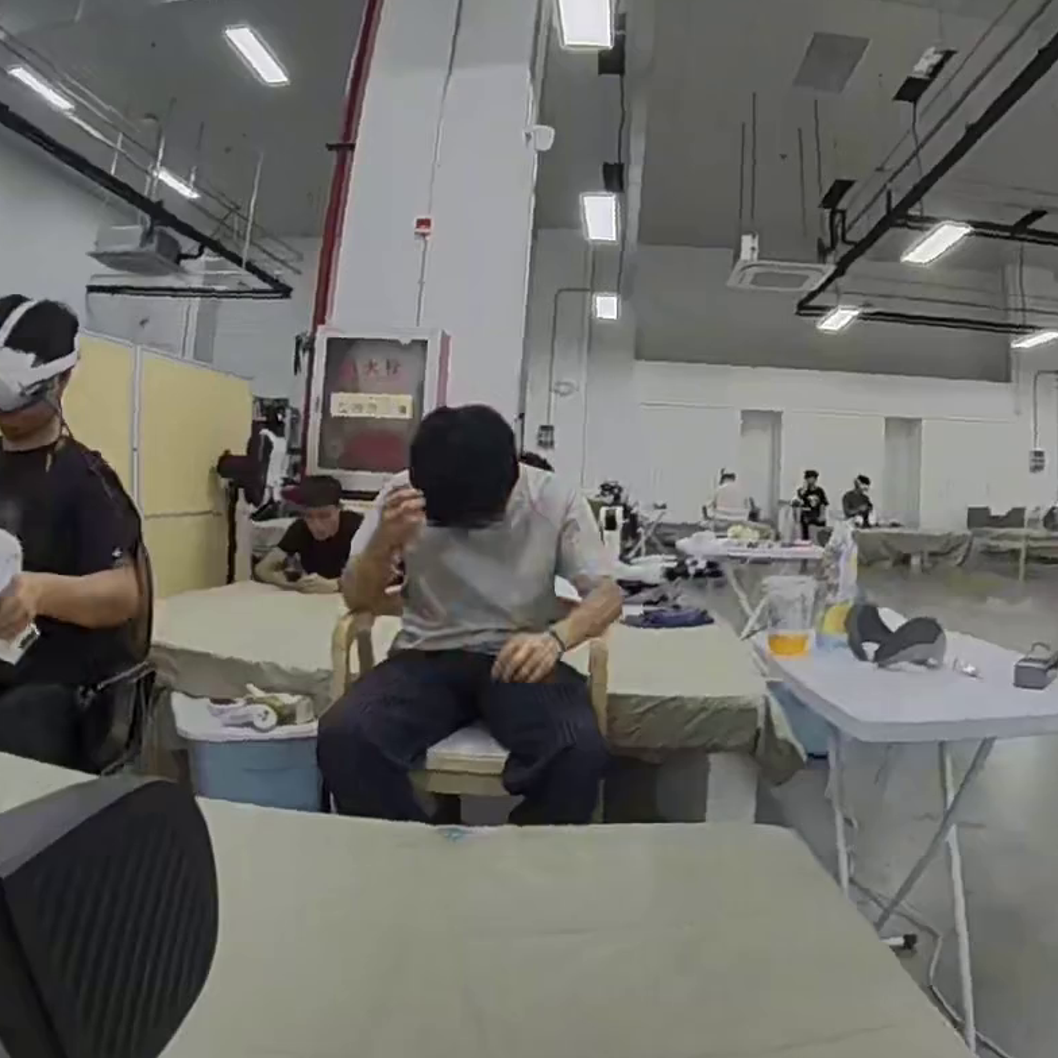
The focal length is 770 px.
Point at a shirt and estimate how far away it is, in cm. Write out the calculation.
Pixel: (474, 586)
Opposite edges: (401, 626), (590, 516)
Size in pixels = sqrt((590 - 401)^2 + (626 - 516)^2) = 219 px
Actual size: about 47.6 cm
Distance = focal length * actual size / size in pixels = 770 * 47.6 / 219 = 167.4 cm
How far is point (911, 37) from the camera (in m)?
6.537
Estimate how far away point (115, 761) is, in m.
1.183
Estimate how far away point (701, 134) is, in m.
8.836
